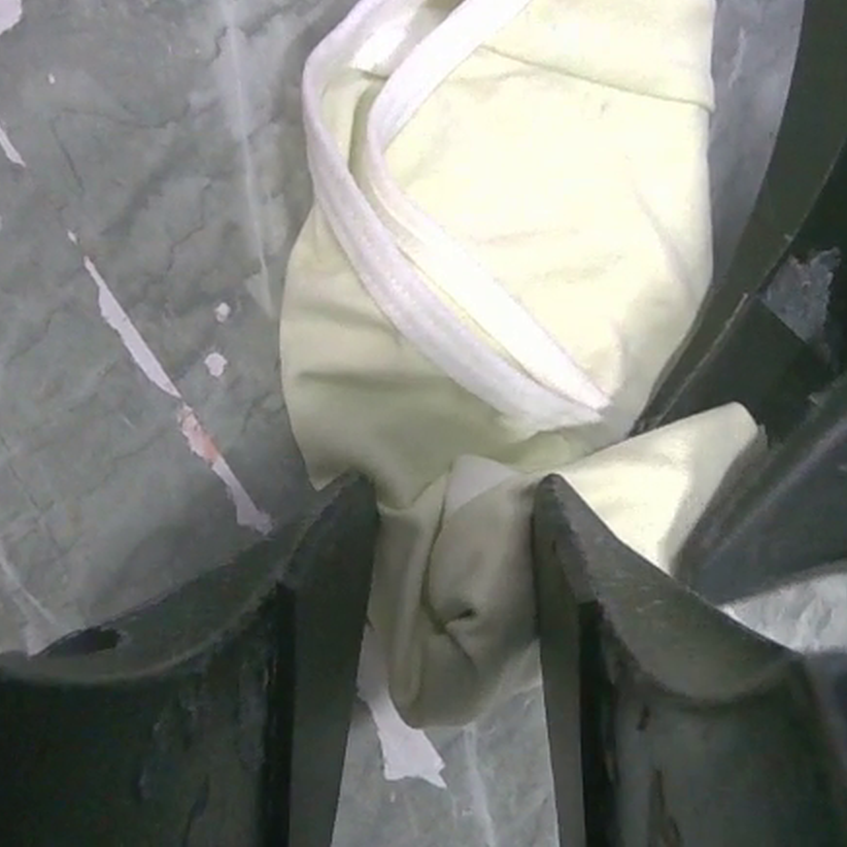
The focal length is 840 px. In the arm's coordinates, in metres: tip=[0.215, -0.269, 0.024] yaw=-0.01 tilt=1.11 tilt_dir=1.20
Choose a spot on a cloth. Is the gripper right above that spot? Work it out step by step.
Cloth: at (500, 269)
Where the gripper would land: (449, 484)
Offset right in the image ≈ 0.013 m
Offset up in the image ≈ 0.042 m
Image right, in the arm's axes = (cos(yaw), sin(yaw)) = (cos(-0.01), sin(-0.01)) = (1.000, -0.010)
Image up, in the arm's axes = (-sin(yaw), cos(yaw)) = (0.010, 1.000)
Move = offset right · image right + offset up · image up = 0.013 · (1.000, -0.010) + 0.042 · (0.010, 1.000) = (0.013, 0.042) m
Target = tip + move = (0.215, -0.269) + (0.013, 0.042) = (0.228, -0.227) m
Length of the move = √(0.013² + 0.042²) = 0.044 m
Lined up (within 0.02 m)? 0.044 ≥ 0.02, so no
